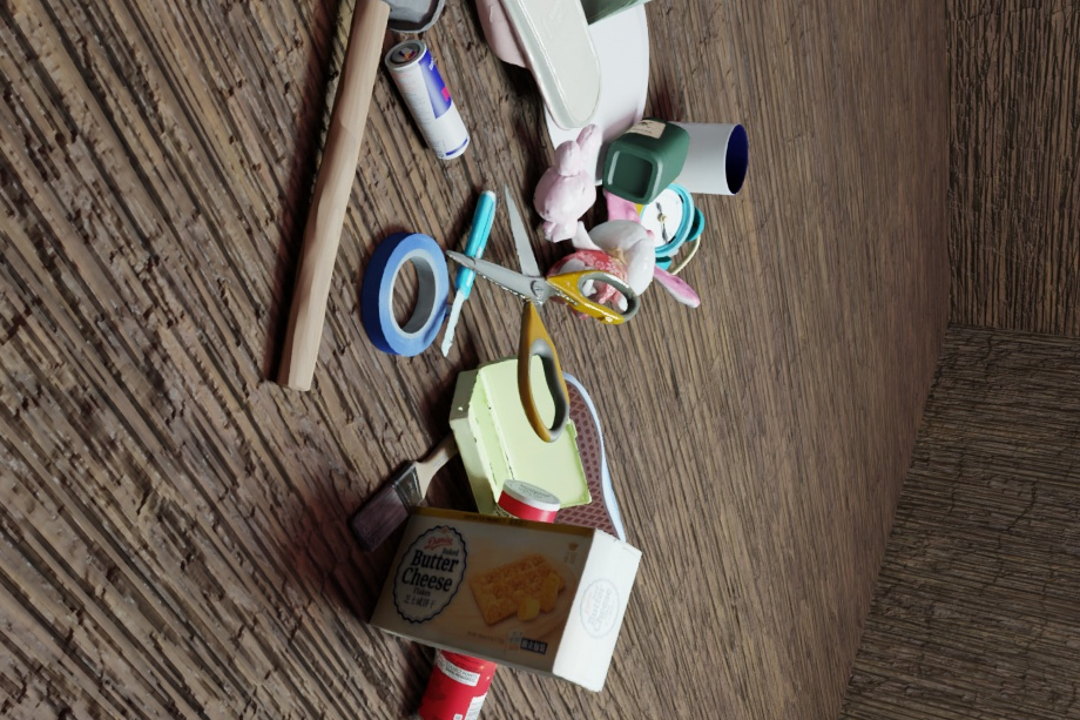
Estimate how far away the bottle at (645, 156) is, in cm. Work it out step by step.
Edge pixels: (603, 161), (685, 161)
Real size ≈ 8.5 cm
Size in pixels = 685 - 603 = 82 px
Focal length ≈ 1080 px
Distance = focal length * real size / size in pixels = 1080 * 8.5 / 82 = 112.0 cm
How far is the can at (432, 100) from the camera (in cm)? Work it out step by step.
Edge pixels: (399, 43), (459, 156)
Real size ≈ 9.7 cm
Size in pixels = sqrt((459 - 399)^2 + (156 - 43)^2) = 128 px
Distance = focal length * real size / size in pixels = 1080 * 9.7 / 128 = 81.8 cm
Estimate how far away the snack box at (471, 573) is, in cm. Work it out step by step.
Edge pixels: (395, 556), (625, 618)
Real size ≈ 18.0 cm
Size in pixels = sqrt((625 - 395)^2 + (618 - 556)^2) = 238 px
Distance = focal length * real size / size in pixels = 1080 * 18.0 / 238 = 81.7 cm
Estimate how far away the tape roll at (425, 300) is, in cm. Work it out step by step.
Edge pixels: (406, 231), (407, 357)
Real size ≈ 9.6 cm
Size in pixels = sqrt((407 - 406)^2 + (357 - 231)^2) = 126 px
Distance = focal length * real size / size in pixels = 1080 * 9.6 / 126 = 82.3 cm
